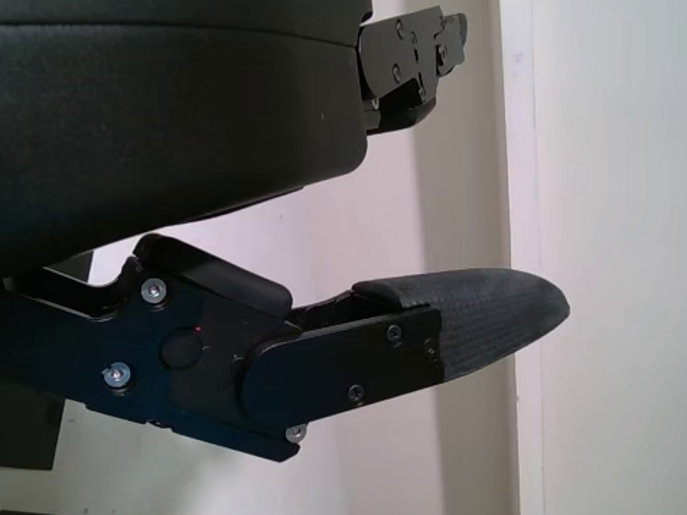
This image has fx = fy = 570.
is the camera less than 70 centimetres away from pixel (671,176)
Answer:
yes
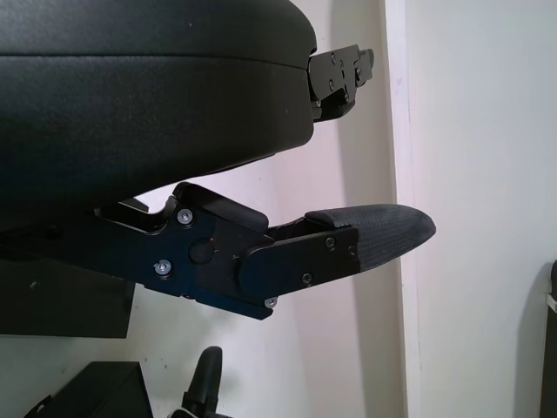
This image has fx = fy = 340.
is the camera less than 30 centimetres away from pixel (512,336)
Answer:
no
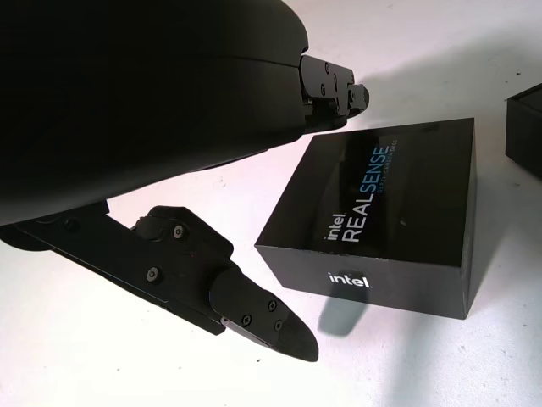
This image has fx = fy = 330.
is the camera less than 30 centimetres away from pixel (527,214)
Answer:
yes
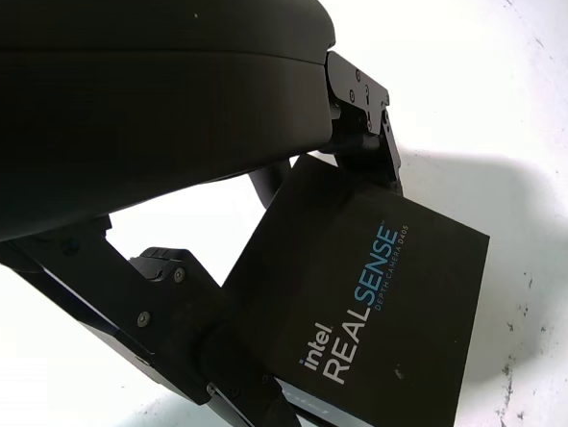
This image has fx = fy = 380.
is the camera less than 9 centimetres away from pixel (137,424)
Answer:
no
